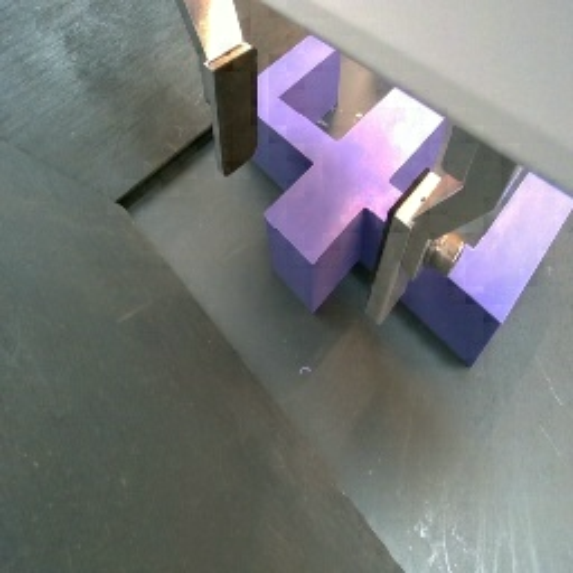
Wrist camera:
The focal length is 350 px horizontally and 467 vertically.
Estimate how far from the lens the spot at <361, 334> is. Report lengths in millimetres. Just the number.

160

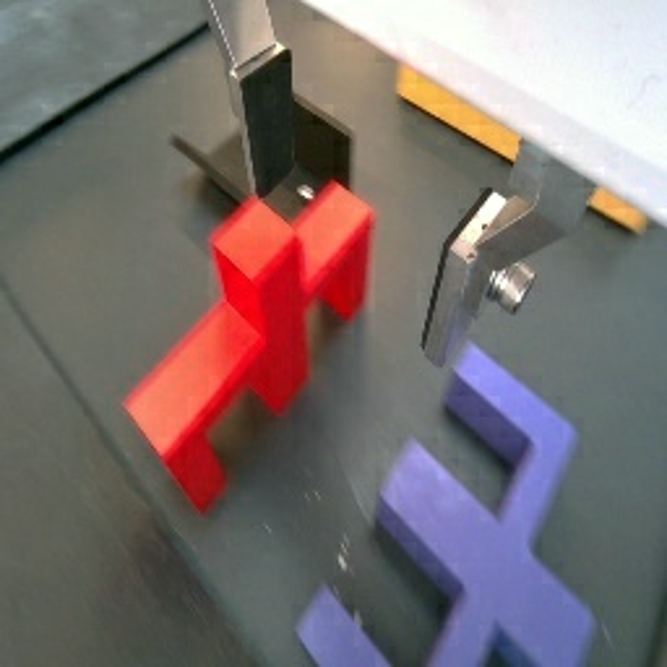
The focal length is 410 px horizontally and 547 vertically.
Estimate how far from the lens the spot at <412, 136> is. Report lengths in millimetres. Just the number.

383

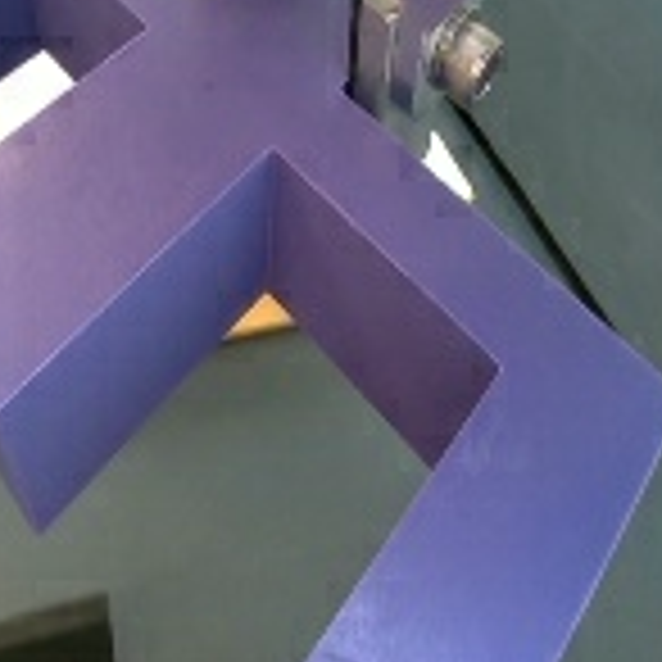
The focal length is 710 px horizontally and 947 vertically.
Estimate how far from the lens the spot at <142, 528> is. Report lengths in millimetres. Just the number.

296

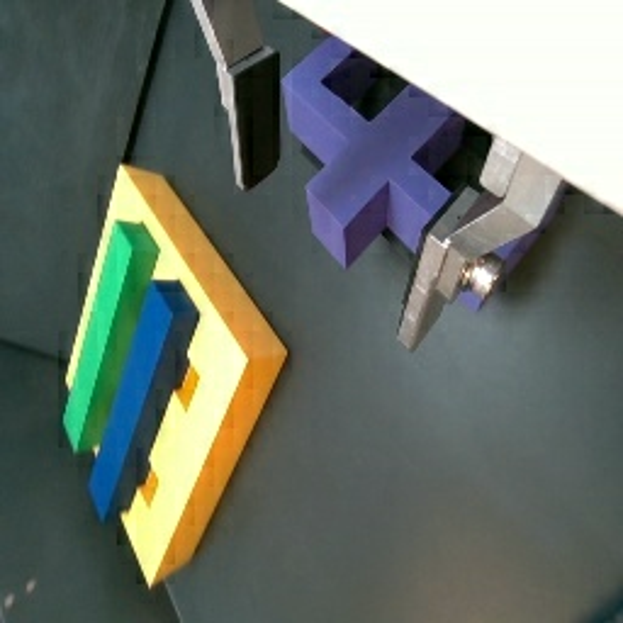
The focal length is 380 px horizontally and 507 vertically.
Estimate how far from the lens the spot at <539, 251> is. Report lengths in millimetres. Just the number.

224

